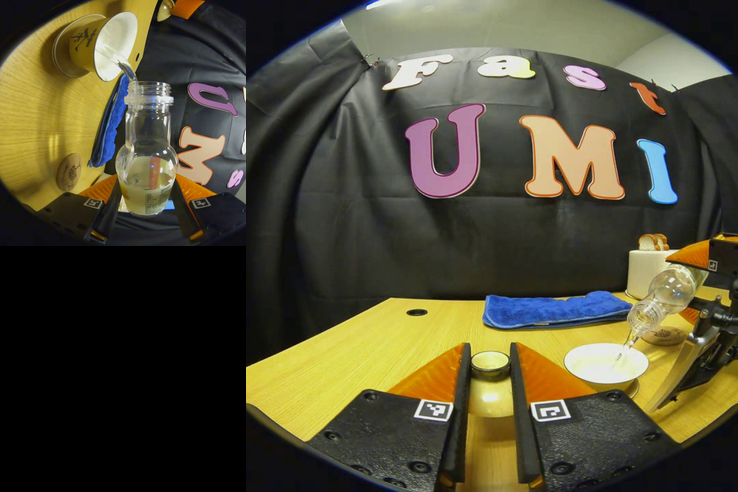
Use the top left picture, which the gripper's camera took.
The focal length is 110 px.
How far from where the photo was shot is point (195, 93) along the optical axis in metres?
0.499

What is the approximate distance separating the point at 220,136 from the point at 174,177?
0.644 meters

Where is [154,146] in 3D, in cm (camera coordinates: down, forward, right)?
(2.3, 8.5, 2.5)

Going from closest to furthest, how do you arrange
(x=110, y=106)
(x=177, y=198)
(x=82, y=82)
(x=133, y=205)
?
(x=177, y=198) < (x=133, y=205) < (x=82, y=82) < (x=110, y=106)

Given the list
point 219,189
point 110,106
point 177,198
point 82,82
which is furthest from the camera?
point 219,189

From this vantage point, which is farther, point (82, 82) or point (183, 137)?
point (183, 137)

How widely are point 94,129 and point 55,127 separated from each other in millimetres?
143

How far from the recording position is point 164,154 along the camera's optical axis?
0.084m

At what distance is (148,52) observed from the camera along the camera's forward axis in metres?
0.598

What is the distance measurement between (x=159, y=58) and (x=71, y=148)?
745 millimetres

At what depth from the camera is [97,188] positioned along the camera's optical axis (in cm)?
9.7

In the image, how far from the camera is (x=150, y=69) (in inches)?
23.01

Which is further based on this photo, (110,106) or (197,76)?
(197,76)

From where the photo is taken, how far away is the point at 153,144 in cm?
8.5

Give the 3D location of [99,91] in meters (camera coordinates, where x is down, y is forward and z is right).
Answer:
(-0.080, 0.240, -0.058)

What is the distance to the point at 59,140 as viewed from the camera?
0.145 metres

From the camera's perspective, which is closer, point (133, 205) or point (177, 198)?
point (177, 198)

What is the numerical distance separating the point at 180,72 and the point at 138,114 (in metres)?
0.674

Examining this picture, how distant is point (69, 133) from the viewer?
17.0 centimetres

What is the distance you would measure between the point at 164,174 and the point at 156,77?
0.626 metres

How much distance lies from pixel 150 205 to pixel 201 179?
0.598 meters

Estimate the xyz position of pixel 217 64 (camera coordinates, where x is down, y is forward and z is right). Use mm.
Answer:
(-551, 493, 688)

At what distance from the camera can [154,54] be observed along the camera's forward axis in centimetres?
58.7
